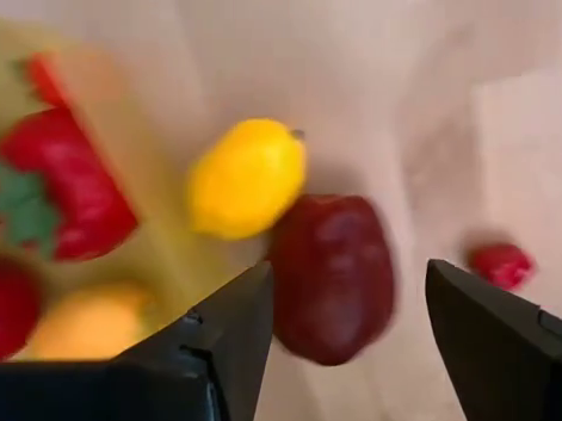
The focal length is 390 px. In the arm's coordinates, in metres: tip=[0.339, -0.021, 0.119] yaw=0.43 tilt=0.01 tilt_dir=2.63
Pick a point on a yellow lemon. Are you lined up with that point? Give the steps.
Yellow lemon: pixel (242, 177)
Where the gripper would land: (330, 172)
Gap right in the image ≈ -0.043 m
Gap up in the image ≈ 0.009 m
Image right, in the arm's axes = (cos(yaw), sin(yaw)) = (cos(0.43), sin(0.43)) = (0.909, 0.417)
Image up, in the arm's axes = (-sin(yaw), cos(yaw)) = (-0.417, 0.909)
Move = gap right * image right + gap up * image up = -0.043 * (0.909, 0.417) + 0.009 * (-0.417, 0.909) = (-0.043, -0.010) m
New position = tip + move = (0.339, -0.021) + (-0.043, -0.010) = (0.296, -0.031) m
Distance to move = sqrt((-0.043)^2 + (-0.010)^2) = 0.044 m
Lined up (within 0.02 m)? 0.044 >= 0.02, so no
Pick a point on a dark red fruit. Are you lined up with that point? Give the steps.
Dark red fruit: pixel (333, 280)
Where the gripper would land: (330, 172)
Gap right in the image ≈ 0.000 m
Gap up in the image ≈ -0.038 m
Image right, in the arm's axes = (cos(yaw), sin(yaw)) = (cos(0.43), sin(0.43)) = (0.909, 0.417)
Image up, in the arm's axes = (-sin(yaw), cos(yaw)) = (-0.417, 0.909)
Move = gap right * image right + gap up * image up = 0.000 * (0.909, 0.417) + (-0.038) * (-0.417, 0.909) = (0.016, -0.035) m
New position = tip + move = (0.339, -0.021) + (0.016, -0.035) = (0.355, -0.056) m
Distance to move = sqrt(0.016^2 + (-0.035)^2) = 0.038 m
Lined up (within 0.02 m)? 0.038 >= 0.02, so no
